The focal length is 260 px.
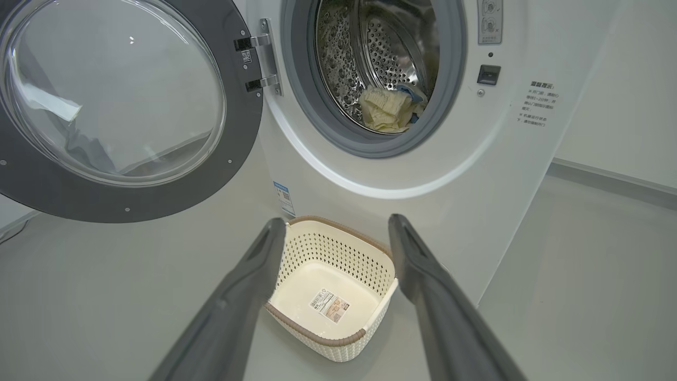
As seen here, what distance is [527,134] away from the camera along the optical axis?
295 millimetres

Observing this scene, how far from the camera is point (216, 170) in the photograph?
20.63 inches

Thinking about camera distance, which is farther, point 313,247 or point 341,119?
point 313,247

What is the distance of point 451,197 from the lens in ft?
1.32

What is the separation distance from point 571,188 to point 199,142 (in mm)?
1075

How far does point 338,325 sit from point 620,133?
92.0cm

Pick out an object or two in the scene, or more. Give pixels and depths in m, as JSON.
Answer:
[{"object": "hinge", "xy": [262, 59], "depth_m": 0.499}, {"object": "steel drum", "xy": [391, 47], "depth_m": 0.670}]

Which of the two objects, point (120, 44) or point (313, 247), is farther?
point (313, 247)

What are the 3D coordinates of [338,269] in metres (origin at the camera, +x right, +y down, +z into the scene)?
(0.005, 0.199, 0.645)

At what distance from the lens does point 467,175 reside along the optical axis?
36.9 centimetres

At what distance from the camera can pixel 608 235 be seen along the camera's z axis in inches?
26.69

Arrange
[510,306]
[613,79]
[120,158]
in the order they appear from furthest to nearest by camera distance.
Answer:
[613,79]
[510,306]
[120,158]

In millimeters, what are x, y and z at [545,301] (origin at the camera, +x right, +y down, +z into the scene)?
(451, 246, 556)

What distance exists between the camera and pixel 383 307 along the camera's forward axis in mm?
400

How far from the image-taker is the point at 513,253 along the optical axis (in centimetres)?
65.8

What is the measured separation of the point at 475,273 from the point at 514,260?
10.91 inches

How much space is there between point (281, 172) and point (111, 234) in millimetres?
642

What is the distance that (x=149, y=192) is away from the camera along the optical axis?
466 mm
